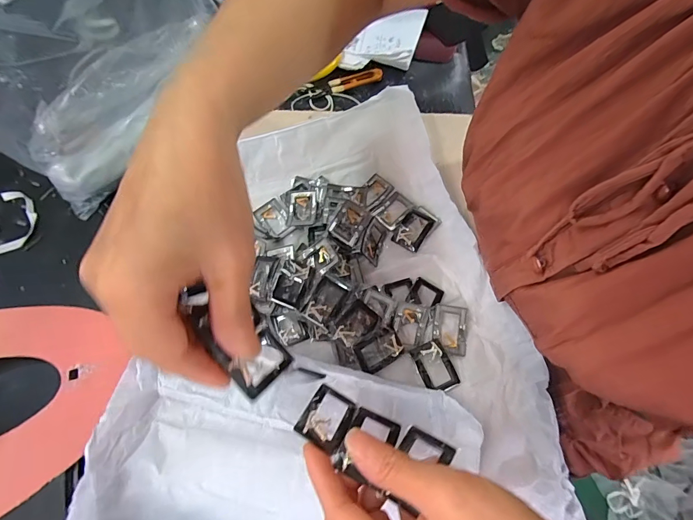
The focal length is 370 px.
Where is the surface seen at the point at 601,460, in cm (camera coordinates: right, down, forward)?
(26.3, 20.6, 38.0)

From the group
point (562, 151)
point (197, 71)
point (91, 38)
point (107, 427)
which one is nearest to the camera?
point (197, 71)

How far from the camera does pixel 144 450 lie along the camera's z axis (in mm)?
266

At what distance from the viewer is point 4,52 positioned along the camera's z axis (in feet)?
0.90

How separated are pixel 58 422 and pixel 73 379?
1.40 inches

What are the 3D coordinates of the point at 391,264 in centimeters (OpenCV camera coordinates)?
(4.3, 0.4, 35.0)

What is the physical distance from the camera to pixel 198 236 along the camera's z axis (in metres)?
0.15

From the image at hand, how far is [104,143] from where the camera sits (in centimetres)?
39.2

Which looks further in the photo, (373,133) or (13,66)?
(373,133)

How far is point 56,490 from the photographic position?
0.910 feet

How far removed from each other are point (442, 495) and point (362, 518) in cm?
4.0

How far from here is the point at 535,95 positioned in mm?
226

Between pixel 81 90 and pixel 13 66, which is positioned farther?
pixel 81 90

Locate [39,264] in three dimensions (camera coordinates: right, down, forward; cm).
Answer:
(-32.0, 0.5, 37.7)

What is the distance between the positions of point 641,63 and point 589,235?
84mm

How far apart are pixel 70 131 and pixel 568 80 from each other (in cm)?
42.5

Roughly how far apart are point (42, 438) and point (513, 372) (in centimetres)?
38.8

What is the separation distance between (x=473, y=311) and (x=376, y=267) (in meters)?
0.10

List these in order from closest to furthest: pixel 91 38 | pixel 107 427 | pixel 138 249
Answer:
pixel 138 249 → pixel 107 427 → pixel 91 38

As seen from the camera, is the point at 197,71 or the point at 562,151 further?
the point at 562,151

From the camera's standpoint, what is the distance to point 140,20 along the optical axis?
1.149 ft

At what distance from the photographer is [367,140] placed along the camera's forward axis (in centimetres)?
40.2

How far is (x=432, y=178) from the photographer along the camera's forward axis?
0.37m
